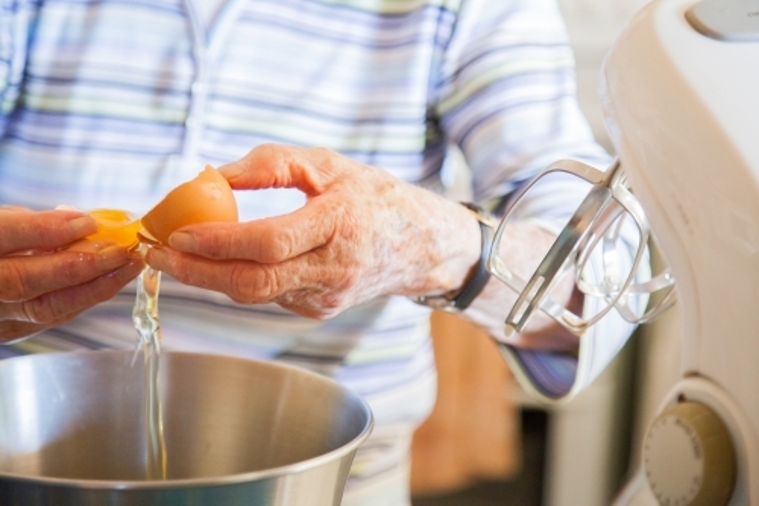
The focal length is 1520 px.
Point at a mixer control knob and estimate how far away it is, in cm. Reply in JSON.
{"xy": [689, 456], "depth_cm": 56.5}
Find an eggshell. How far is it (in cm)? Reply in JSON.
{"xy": [192, 205], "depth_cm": 71.8}
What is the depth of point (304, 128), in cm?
93.0
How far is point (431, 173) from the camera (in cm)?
98.3
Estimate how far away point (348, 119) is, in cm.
94.1
